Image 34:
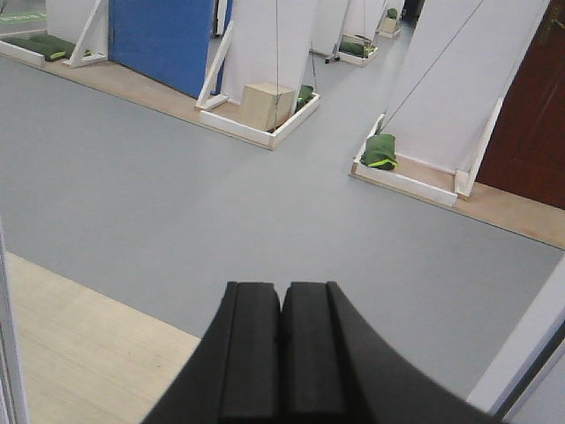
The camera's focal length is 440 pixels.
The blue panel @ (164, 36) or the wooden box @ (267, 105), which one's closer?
wooden box
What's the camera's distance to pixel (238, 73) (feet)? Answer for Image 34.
10.3
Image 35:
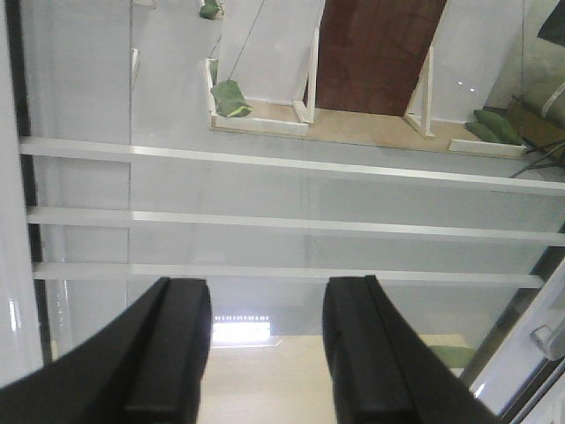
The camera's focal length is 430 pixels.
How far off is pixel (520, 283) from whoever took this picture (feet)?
1.8
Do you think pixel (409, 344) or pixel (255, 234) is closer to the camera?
pixel (409, 344)
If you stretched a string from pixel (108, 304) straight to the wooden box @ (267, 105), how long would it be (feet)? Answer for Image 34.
5.3
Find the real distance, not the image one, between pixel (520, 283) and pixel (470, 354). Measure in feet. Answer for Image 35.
0.5
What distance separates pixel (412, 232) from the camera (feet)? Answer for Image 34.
7.3
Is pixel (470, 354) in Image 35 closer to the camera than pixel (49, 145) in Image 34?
yes
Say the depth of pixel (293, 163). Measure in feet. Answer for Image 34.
8.5
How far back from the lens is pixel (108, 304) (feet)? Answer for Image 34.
4.7
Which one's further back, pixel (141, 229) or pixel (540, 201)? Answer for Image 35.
pixel (540, 201)
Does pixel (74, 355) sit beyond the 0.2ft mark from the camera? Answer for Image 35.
yes
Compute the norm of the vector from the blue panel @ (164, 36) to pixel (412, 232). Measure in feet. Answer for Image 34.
7.1
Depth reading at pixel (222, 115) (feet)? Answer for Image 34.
9.8
